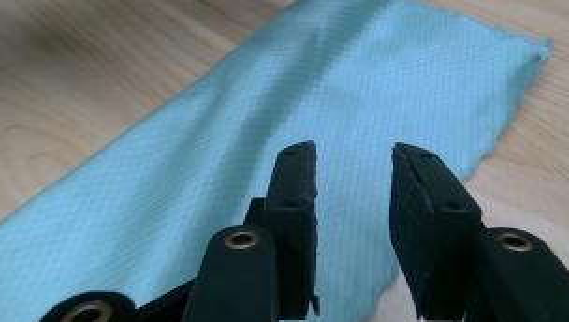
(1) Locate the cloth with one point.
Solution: (234, 173)
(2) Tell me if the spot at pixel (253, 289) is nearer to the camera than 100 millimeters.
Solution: yes
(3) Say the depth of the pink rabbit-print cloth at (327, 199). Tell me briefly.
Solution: I can't tell, because I don't see any pink rabbit-print cloth.
